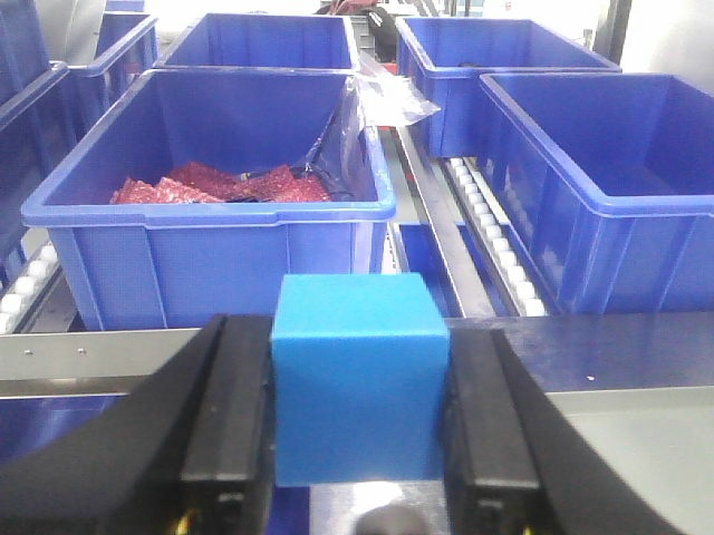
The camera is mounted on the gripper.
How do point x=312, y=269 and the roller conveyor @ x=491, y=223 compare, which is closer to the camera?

Point x=312, y=269.

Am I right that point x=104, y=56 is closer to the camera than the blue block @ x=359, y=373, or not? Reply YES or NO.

NO.

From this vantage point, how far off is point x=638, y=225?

About 562 mm.

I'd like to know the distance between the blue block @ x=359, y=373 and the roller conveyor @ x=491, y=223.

About 776 mm.

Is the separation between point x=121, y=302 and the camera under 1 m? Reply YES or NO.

YES.

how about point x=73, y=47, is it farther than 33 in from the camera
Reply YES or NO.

YES.

